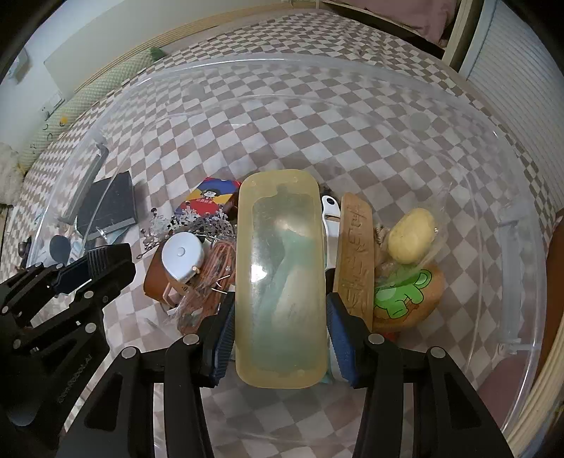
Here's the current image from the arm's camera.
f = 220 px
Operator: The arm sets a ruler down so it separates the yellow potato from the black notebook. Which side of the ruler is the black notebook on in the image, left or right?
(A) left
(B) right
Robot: A
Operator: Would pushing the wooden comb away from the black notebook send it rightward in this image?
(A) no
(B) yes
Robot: B
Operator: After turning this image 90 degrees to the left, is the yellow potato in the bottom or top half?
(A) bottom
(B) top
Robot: B
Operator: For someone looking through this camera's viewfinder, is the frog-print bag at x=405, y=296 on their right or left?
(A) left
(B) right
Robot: B
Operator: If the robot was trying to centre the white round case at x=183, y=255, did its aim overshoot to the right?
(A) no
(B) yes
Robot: B
